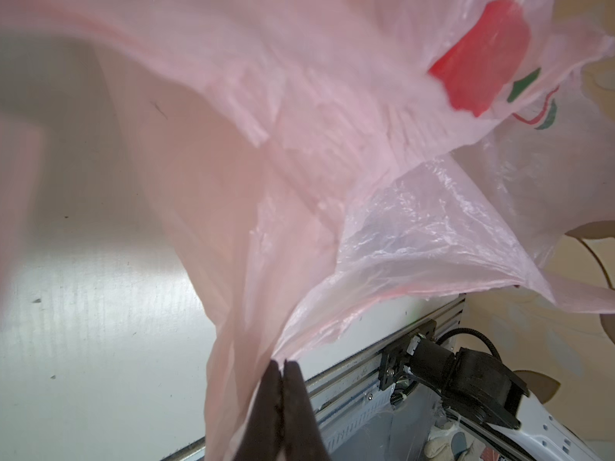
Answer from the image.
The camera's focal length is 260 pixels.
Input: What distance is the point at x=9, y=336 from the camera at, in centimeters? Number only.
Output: 11.6
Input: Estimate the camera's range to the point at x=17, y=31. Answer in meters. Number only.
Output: 0.100
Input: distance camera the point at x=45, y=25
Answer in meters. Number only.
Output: 0.106
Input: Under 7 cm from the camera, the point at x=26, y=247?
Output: No
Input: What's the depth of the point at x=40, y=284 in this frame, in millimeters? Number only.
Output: 121
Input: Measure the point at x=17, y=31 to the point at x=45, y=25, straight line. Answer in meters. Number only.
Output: 0.011
